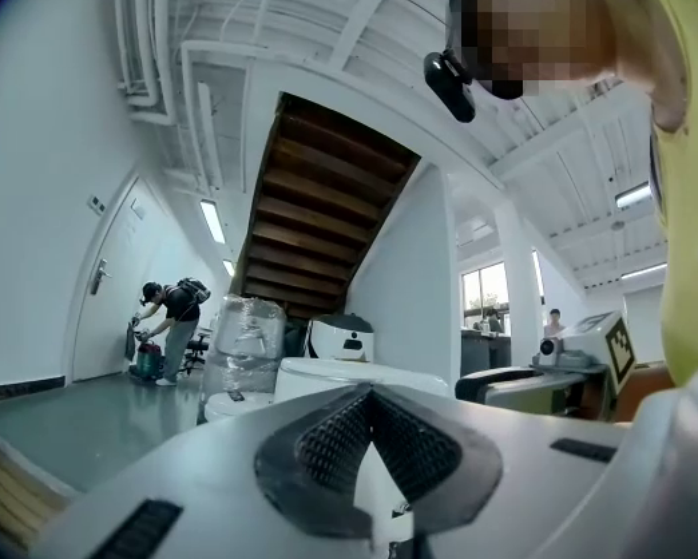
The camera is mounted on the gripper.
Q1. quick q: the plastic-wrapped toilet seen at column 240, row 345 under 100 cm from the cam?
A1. nope

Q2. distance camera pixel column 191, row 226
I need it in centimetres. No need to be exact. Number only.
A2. 317

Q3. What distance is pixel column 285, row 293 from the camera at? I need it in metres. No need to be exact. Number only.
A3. 2.61

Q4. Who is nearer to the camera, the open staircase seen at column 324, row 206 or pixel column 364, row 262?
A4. open staircase seen at column 324, row 206

